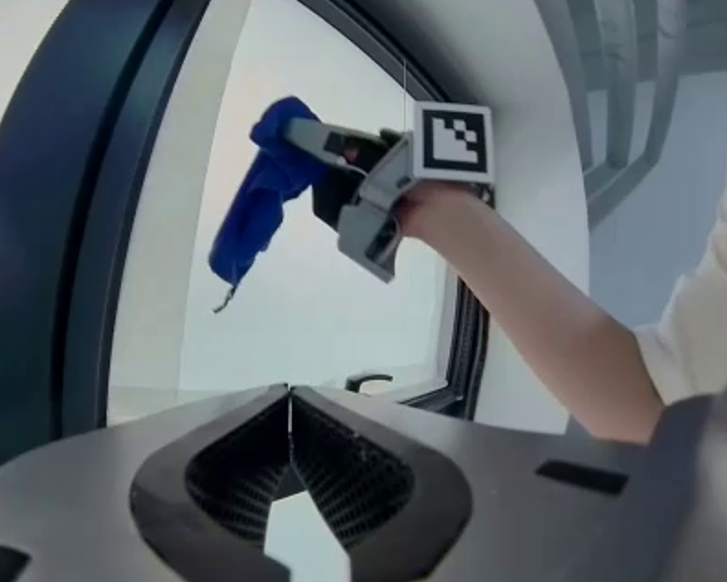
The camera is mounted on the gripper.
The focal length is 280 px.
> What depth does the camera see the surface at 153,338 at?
Roughly 0.265 metres
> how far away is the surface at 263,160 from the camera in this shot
Roughly 0.230 metres
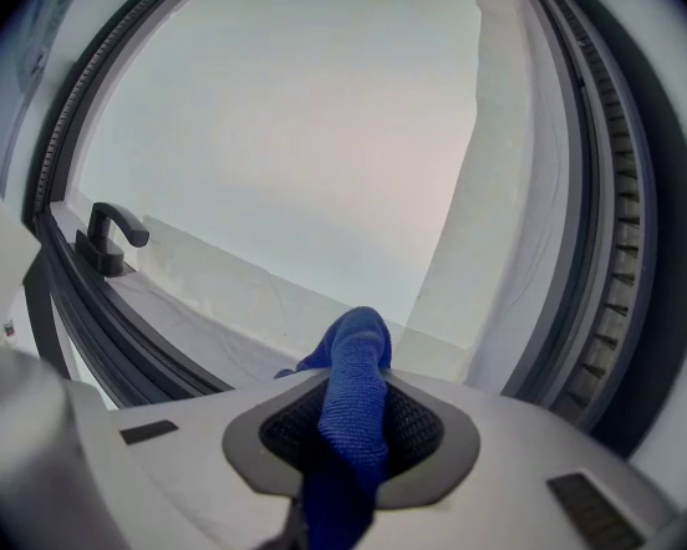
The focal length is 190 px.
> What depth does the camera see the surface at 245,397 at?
Roughly 0.067 metres
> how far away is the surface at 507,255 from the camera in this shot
Roughly 0.105 metres
